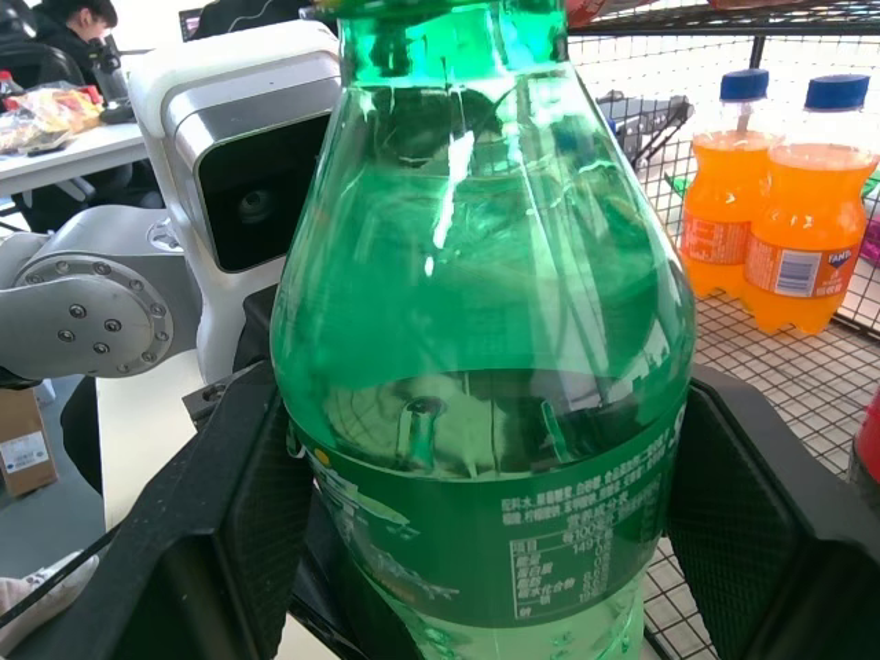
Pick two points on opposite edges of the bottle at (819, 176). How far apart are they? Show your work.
Physical size ≈ 14.8 cm
Edge pixels: (785, 323), (844, 75)
Size in pixels = √((844 - 785)² + (323 - 75)²) = 255 px
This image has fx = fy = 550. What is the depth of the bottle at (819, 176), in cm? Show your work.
Depth = focal length · physical size / size in pixels = 550 · 14.8 / 255 = 31.9 cm
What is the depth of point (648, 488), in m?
0.07
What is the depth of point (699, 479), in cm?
7.2
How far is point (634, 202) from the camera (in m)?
0.07
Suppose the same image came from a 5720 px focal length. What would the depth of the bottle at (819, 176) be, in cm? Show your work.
Depth = focal length · physical size / size in pixels = 5720 · 14.8 / 255 = 332.0 cm
